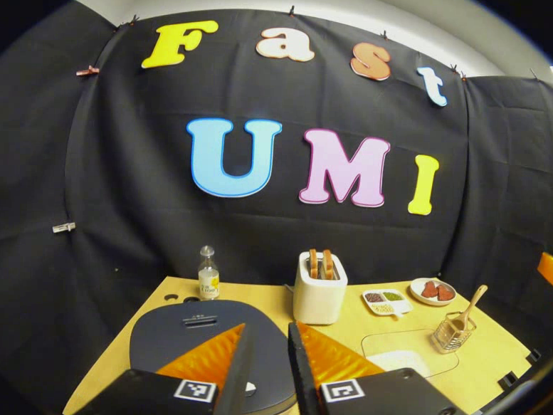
How much distance separates the camera from the spot at (440, 206)? Answer in cm. Just the number. -> 87.6
what depth is the spot at (125, 109) at
Answer in cm. Just the number. -> 66.5
which of the spot at (433, 295) and the spot at (437, 120) does the camera see from farther away -> spot at (437, 120)
Find the distance between the spot at (348, 126) and the camera. Answer in cm. Just the number. -> 79.3
I need to know: is the spot at (208, 67) over 100 centimetres from the camera? Yes or no? -> No
Now find how far the spot at (125, 109) is from the spot at (208, 67). Answer in cm. Just the number. -> 36.8
Let me know whether the spot at (423, 287) is farther from the camera than 100 centimetres. Yes or no? -> No
